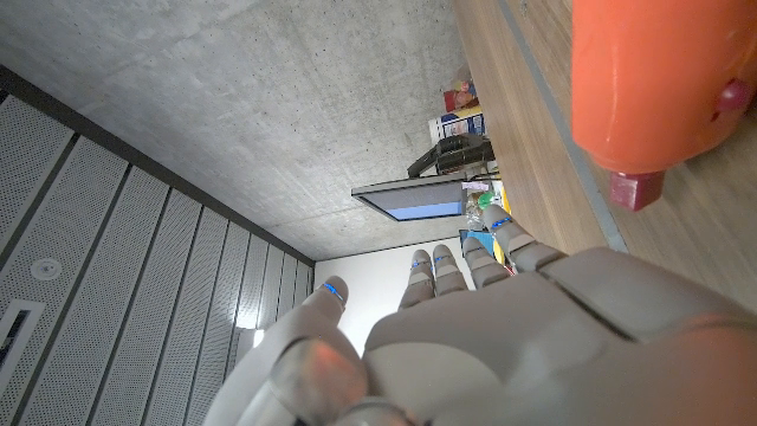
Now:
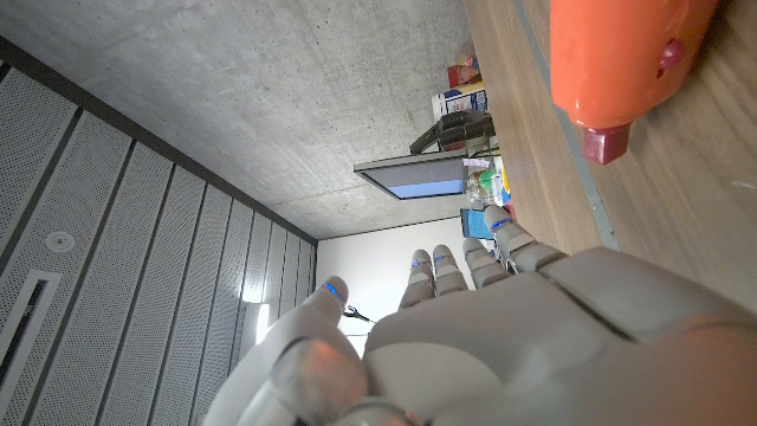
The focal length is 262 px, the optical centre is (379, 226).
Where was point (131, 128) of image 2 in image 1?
[129, 152]
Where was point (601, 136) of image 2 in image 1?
[633, 181]
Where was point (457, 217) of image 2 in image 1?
[456, 237]
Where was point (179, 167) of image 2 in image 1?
[175, 190]
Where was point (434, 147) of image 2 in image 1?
[432, 170]
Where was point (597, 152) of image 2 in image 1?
[627, 197]
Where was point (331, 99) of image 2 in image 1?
[329, 123]
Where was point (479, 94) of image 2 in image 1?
[476, 117]
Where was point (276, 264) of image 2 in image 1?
[272, 285]
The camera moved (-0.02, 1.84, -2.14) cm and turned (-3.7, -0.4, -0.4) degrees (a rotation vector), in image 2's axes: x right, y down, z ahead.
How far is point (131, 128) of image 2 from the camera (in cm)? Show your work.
In image 1: (129, 152)
Lens distortion: small, but non-square pixels can throw off triangulation
Estimated depth ≈ 129.6 cm
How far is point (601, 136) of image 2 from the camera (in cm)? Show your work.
In image 1: (633, 181)
Lens distortion: small, but non-square pixels can throw off triangulation
Estimated depth ≈ 14.4 cm
